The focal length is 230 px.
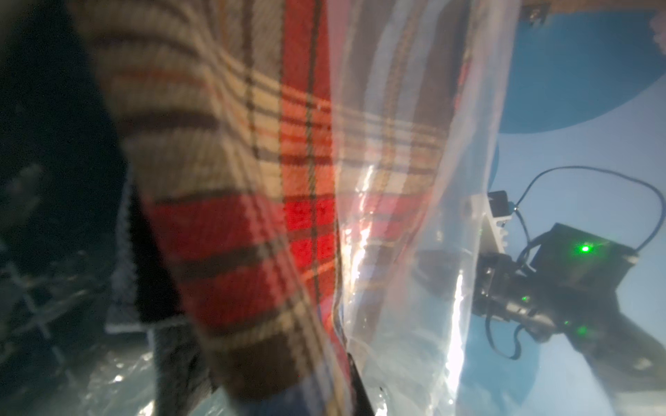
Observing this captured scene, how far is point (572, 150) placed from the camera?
1.527 feet

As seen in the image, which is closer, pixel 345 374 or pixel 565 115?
pixel 345 374

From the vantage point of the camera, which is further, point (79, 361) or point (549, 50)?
point (549, 50)

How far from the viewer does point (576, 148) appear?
0.461 metres

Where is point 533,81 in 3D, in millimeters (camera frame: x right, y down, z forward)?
(416, -254, 475)

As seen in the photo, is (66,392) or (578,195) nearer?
(66,392)

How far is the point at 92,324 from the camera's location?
6.7 cm

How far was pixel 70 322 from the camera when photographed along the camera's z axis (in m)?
0.064

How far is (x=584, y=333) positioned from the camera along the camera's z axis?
0.816 ft

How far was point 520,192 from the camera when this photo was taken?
0.518 m

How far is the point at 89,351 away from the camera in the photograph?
69 millimetres

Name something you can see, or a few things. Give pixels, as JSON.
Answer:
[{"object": "vacuum bag", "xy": [414, 324]}, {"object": "plaid shirt", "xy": [234, 180]}]

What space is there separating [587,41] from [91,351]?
0.740m

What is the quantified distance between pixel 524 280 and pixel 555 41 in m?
0.474

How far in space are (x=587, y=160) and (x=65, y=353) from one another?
0.713 metres

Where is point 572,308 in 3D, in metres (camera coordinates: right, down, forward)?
(0.264, 0.095, 0.253)

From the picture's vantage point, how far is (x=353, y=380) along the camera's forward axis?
0.077m

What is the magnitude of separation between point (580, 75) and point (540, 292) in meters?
0.446
